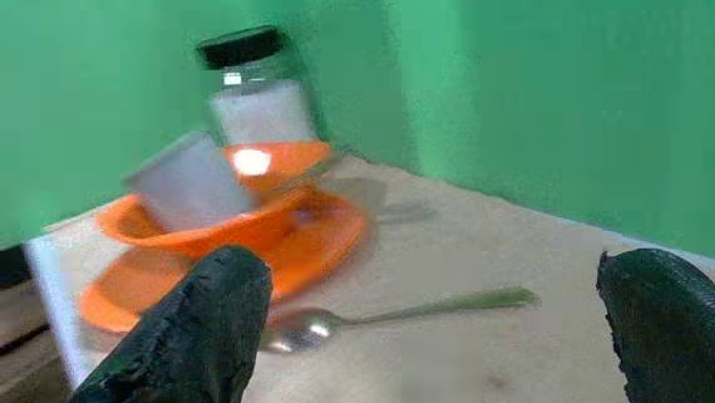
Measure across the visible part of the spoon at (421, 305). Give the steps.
Real span ≈ 17.4 cm
Edge pixels: (268, 336), (515, 287)
Span in the image = √((515 − 268)² + (336 − 287)²) = 252 px
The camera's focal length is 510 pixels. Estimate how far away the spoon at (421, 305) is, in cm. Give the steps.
Depth = focal length × real span ÷ span in the image = 510 × 17.4 ÷ 252 = 35.2 cm
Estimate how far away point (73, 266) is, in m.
0.505
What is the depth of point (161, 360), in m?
0.064
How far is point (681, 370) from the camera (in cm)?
7.3
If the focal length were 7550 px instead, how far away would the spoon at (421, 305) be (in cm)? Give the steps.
Depth = focal length × real span ÷ span in the image = 7550 × 17.4 ÷ 252 = 521.3 cm
